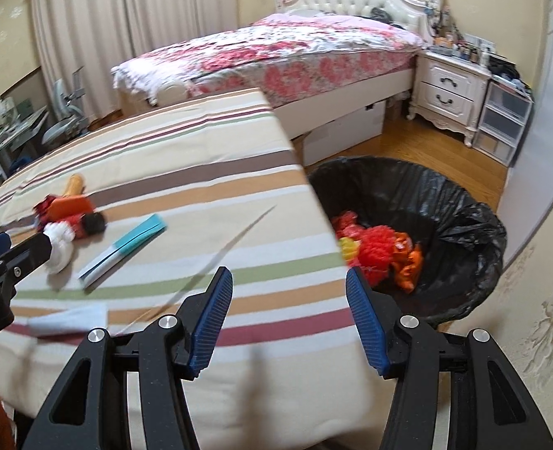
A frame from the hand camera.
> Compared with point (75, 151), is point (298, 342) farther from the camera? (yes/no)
No.
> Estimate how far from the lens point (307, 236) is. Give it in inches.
Approximately 7.3 in.
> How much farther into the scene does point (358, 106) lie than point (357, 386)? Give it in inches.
Approximately 43.1 in.
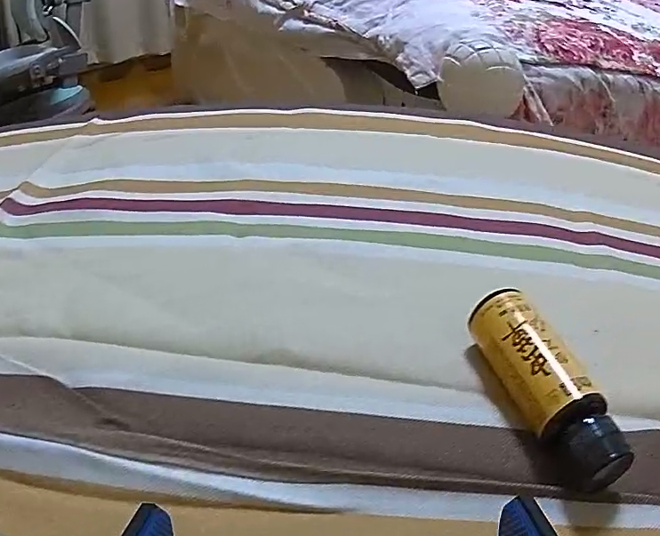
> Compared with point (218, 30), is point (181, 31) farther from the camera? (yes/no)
Yes.
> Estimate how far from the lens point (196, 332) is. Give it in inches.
Approximately 7.5 in.
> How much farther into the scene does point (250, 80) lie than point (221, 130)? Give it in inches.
Approximately 38.6 in.
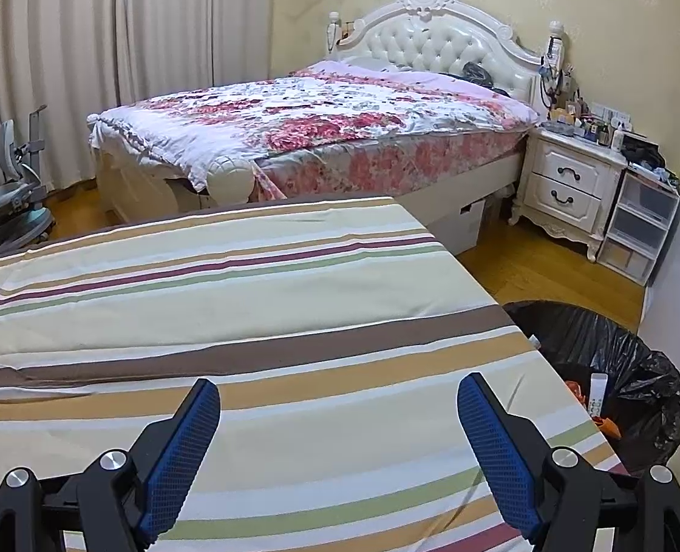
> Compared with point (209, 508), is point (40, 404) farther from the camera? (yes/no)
Yes.
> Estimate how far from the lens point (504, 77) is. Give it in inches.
Approximately 73.9 in.
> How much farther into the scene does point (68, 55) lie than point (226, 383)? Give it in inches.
Approximately 59.9 in.
